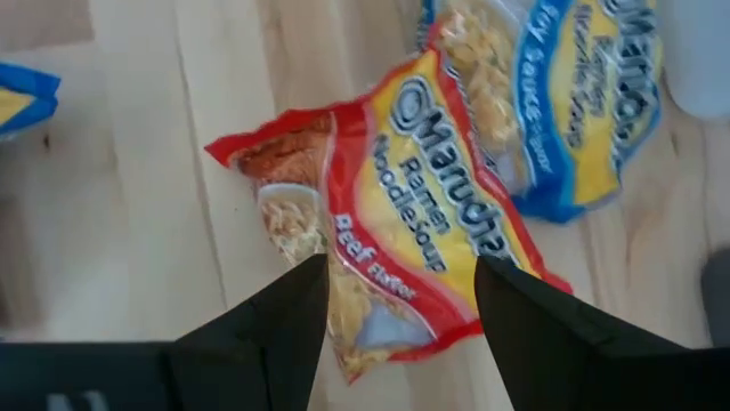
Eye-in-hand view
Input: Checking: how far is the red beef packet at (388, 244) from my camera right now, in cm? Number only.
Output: 15.6
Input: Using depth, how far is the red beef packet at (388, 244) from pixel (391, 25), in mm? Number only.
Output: 127
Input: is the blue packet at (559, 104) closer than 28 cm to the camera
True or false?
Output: true
